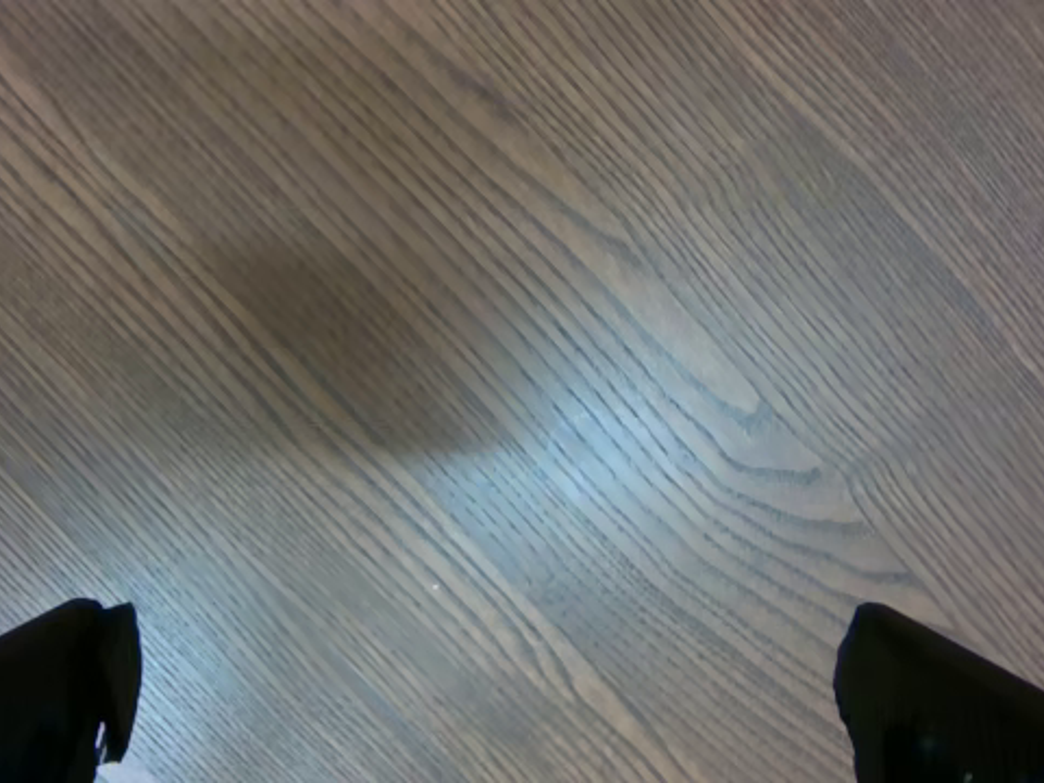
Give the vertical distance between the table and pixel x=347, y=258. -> 0.000 metres.
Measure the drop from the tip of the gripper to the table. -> 0.180 metres.
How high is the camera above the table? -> 0.271 metres.
